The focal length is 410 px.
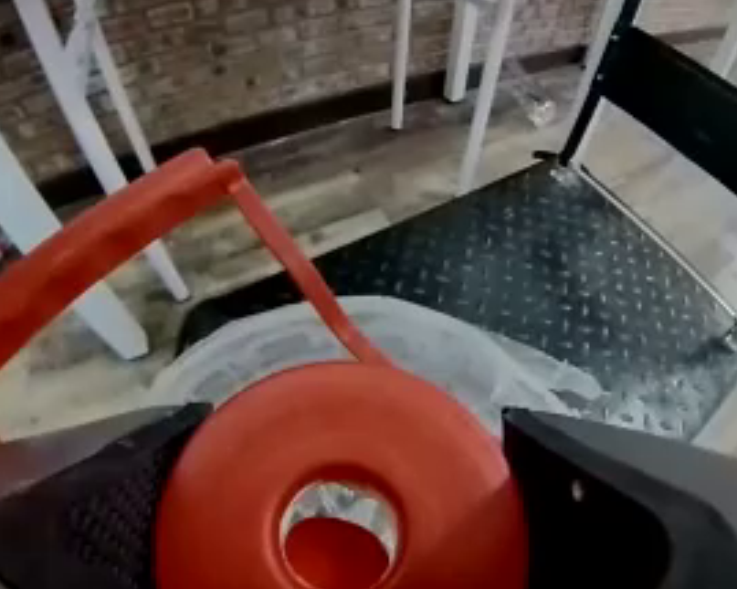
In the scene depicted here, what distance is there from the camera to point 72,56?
448mm

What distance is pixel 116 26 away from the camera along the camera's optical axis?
2.351 feet

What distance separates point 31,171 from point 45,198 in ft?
0.33

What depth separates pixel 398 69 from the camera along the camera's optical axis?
3.397 ft

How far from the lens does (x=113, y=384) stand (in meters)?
0.76

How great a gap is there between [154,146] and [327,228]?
55.3 centimetres

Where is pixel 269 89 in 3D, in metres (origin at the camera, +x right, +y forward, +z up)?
(-0.273, 1.031, 0.565)

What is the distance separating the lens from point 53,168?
91.6 cm

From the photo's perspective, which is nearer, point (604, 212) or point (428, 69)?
point (604, 212)

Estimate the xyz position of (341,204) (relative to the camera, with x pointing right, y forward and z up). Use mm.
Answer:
(-69, 1034, 229)

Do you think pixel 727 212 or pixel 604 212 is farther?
pixel 727 212

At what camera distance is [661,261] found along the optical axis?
729mm

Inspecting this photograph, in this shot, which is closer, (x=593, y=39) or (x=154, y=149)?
(x=154, y=149)

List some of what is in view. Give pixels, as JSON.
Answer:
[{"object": "red cap", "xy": [343, 543]}, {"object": "red handle", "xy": [100, 242]}]

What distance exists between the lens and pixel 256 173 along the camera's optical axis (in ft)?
3.59

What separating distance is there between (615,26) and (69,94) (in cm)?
86.3

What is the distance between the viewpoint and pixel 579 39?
4.554 ft

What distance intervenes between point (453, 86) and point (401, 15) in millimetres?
400
